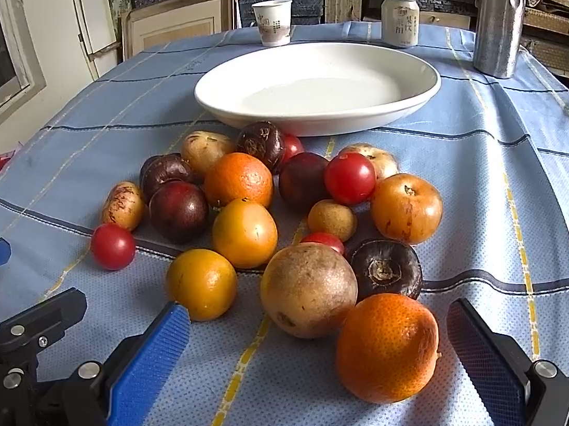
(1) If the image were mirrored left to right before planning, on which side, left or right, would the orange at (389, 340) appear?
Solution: left
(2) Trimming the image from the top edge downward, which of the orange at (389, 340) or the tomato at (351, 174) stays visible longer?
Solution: the orange
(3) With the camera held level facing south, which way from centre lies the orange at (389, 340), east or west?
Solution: west
